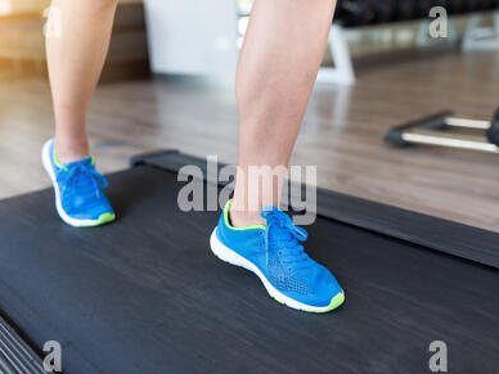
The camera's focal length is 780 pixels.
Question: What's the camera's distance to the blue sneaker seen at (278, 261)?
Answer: That's 108.5 cm.

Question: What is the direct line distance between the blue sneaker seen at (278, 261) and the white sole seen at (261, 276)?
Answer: Somewhere around 4.3 cm.

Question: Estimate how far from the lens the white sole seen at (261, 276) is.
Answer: It's about 111.3 cm away.

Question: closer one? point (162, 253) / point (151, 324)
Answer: The nearer one is point (151, 324).

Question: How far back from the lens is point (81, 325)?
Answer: The depth is 103.6 cm.

